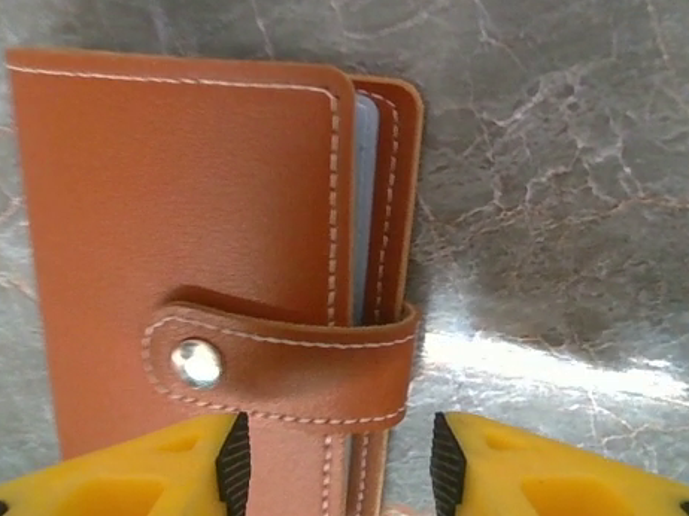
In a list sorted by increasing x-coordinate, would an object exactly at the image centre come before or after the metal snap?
after
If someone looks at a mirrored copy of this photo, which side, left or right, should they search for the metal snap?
right
